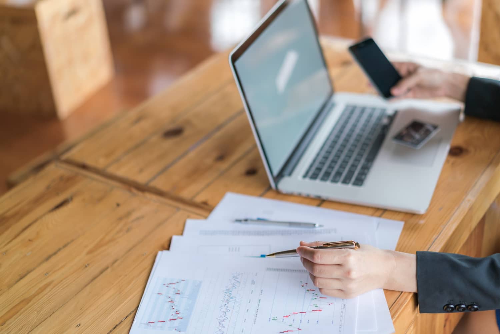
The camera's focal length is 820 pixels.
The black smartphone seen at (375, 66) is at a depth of 4.8 feet.
